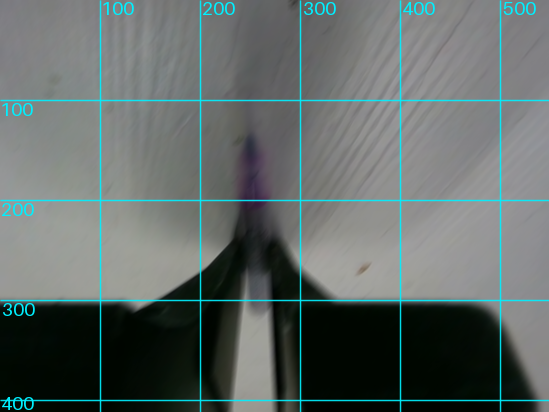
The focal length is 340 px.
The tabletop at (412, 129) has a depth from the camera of 0.106 metres.
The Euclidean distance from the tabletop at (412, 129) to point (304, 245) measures 0.065 metres.
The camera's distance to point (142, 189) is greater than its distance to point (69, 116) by 0.021 metres.
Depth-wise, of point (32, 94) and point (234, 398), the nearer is point (32, 94).
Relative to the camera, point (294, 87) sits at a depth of 0.097 metres.
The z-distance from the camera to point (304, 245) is 0.147 metres.
